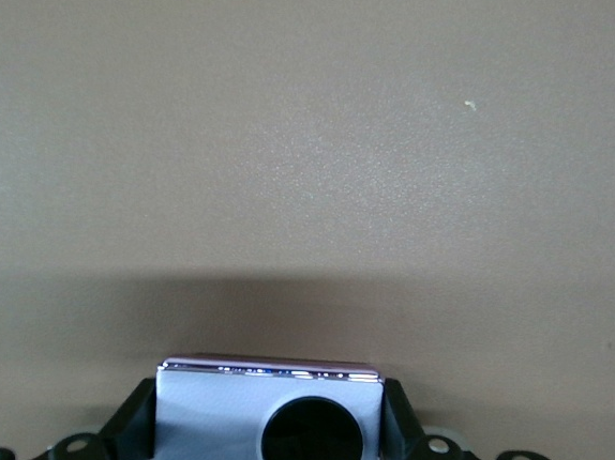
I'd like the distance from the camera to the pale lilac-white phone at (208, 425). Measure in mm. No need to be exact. 129 millimetres
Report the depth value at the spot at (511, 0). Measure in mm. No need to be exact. 148 millimetres
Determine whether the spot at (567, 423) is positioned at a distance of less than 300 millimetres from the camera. Yes
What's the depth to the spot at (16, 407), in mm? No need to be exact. 144 millimetres
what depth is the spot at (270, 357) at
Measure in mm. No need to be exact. 145 millimetres
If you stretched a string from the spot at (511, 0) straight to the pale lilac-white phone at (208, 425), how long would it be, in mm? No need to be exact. 177 millimetres
